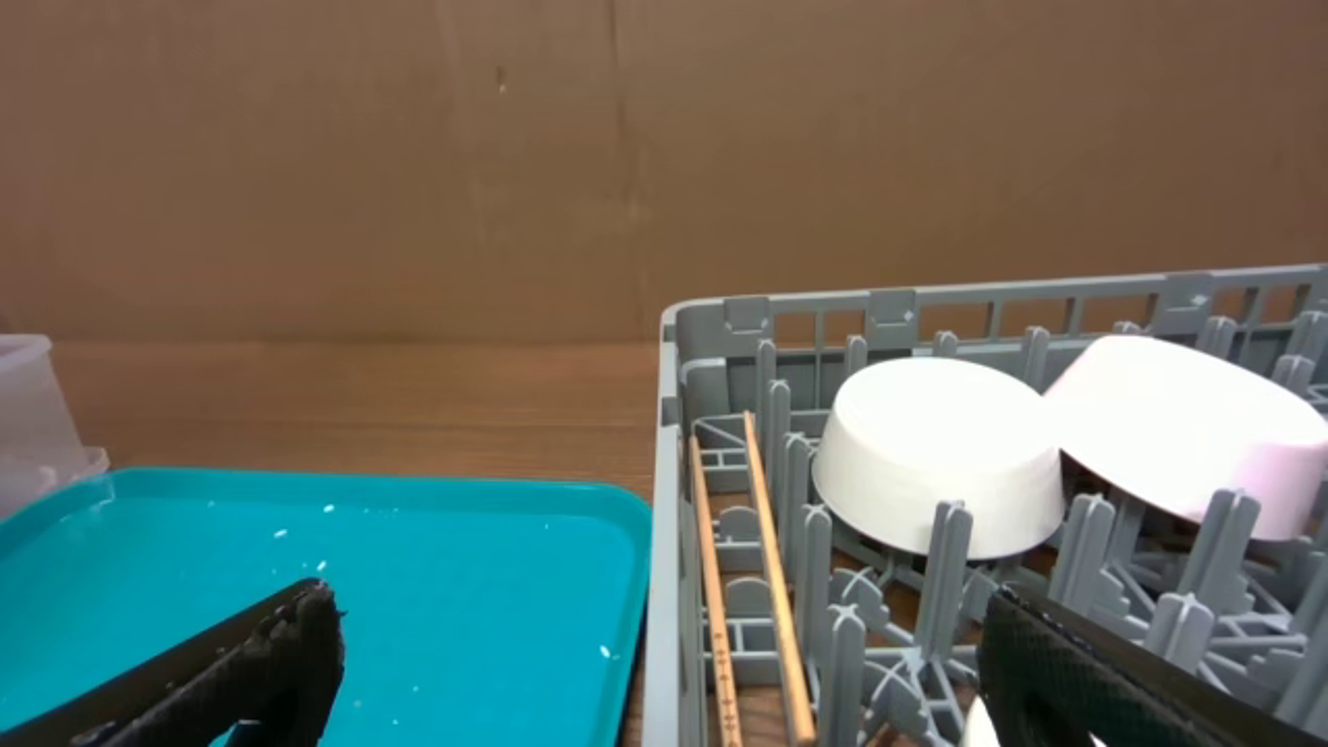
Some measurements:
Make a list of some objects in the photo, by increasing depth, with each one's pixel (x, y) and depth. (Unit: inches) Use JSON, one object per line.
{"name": "wooden chopstick", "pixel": [793, 677], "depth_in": 10.0}
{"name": "wooden chopstick", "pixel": [725, 679], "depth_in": 10.7}
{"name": "white bowl", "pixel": [1171, 426], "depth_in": 11.1}
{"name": "gray plastic dish rack", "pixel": [880, 631], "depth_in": 11.5}
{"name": "white bowl", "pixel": [905, 438], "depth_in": 11.5}
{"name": "turquoise tray", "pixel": [478, 611], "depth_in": 13.4}

